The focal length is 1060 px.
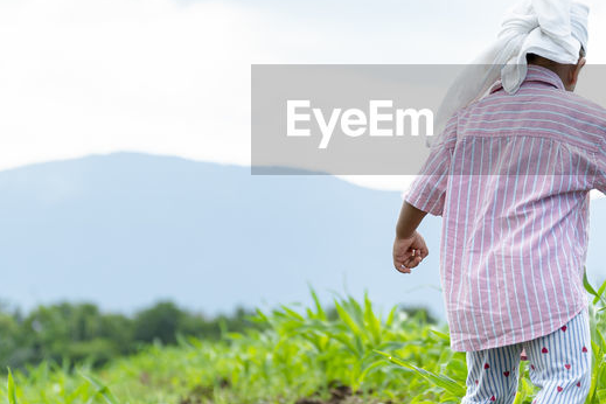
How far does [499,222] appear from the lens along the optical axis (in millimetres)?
3050

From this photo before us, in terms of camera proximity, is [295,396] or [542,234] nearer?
[542,234]

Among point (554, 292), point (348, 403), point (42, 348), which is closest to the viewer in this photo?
point (554, 292)

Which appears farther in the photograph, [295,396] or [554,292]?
[295,396]

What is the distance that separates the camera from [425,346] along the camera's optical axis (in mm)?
5095

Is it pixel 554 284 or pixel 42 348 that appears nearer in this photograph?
pixel 554 284

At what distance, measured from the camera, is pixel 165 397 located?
267 inches

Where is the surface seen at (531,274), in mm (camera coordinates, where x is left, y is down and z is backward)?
(-641, 208, -2948)

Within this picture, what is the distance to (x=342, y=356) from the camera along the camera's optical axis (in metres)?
5.60

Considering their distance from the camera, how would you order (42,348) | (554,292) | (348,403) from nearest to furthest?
(554,292)
(348,403)
(42,348)

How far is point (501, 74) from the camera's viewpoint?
10.4 ft

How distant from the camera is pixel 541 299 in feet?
9.62

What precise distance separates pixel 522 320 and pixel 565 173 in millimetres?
448

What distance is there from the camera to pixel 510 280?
296 cm

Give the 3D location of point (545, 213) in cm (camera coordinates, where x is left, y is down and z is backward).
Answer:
(-70, 4, -303)

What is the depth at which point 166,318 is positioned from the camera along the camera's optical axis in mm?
19008

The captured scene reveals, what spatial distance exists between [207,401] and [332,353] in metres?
1.04

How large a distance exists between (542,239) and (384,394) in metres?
2.26

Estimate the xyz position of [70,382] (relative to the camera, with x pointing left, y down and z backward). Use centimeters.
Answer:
(150, 118, -747)

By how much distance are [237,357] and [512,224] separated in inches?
159

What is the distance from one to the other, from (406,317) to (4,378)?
3.46m

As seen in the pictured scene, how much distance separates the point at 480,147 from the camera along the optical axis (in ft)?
10.4

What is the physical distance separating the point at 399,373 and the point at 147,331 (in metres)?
14.4
